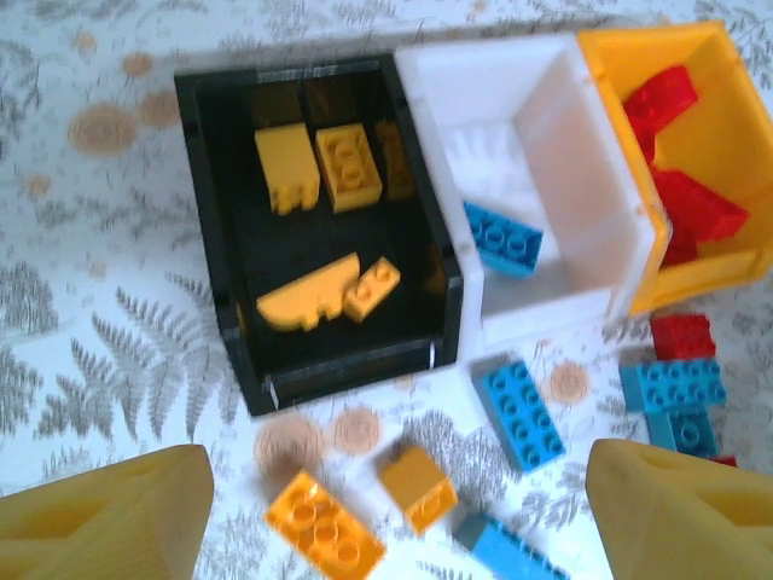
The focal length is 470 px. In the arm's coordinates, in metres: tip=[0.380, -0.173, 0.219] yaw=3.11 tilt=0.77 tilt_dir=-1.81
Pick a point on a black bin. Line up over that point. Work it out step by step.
Black bin: at (210, 242)
Going straight down, the gripper lands at: (333, 445)
Gap right in the image ≈ -0.065 m
Gap up in the image ≈ 0.093 m
Image right, in the arm's axes = (cos(yaw), sin(yaw)) = (cos(3.11), sin(3.11)) = (-1.000, 0.032)
Image up, in the arm's axes = (-sin(yaw), cos(yaw)) = (-0.032, -1.000)
Move = gap right * image right + gap up * image up = -0.065 * (-1.000, 0.032) + 0.093 * (-0.032, -1.000) = (0.062, -0.095) m
Goal = tip + move = (0.380, -0.173) + (0.062, -0.095) = (0.442, -0.268) m
Length of the move = sqrt(0.062^2 + (-0.095)^2) = 0.113 m
Lined up to begin with (within 0.02 m)? 0.113 >= 0.02, so no
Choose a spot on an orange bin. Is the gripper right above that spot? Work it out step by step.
Orange bin: at (731, 127)
Going straight down, the gripper lands at: (333, 445)
Gap right in the image ≈ 0.267 m
Gap up in the image ≈ 0.208 m
Image right, in the arm's axes = (cos(yaw), sin(yaw)) = (cos(3.11), sin(3.11)) = (-1.000, 0.032)
Image up, in the arm's axes = (-sin(yaw), cos(yaw)) = (-0.032, -1.000)
Move = gap right * image right + gap up * image up = 0.267 * (-1.000, 0.032) + 0.208 * (-0.032, -1.000) = (-0.274, -0.199) m
Goal = tip + move = (0.380, -0.173) + (-0.274, -0.199) = (0.106, -0.372) m
Length of the move = sqrt((-0.274)^2 + (-0.199)^2) = 0.339 m
Lined up (within 0.02 m)? 0.339 >= 0.02, so no
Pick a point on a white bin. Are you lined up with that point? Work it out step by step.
White bin: at (568, 169)
Going straight down, the gripper lands at: (333, 445)
Gap right in the image ≈ 0.150 m
Gap up in the image ≈ 0.175 m
Image right, in the arm's axes = (cos(yaw), sin(yaw)) = (cos(3.11), sin(3.11)) = (-1.000, 0.032)
Image up, in the arm's axes = (-sin(yaw), cos(yaw)) = (-0.032, -1.000)
Move = gap right * image right + gap up * image up = 0.150 * (-1.000, 0.032) + 0.175 * (-0.032, -1.000) = (-0.156, -0.170) m
Goal = tip + move = (0.380, -0.173) + (-0.156, -0.170) = (0.224, -0.343) m
Length of the move = sqrt((-0.156)^2 + (-0.170)^2) = 0.231 m
Lined up (within 0.02 m)? 0.231 >= 0.02, so no
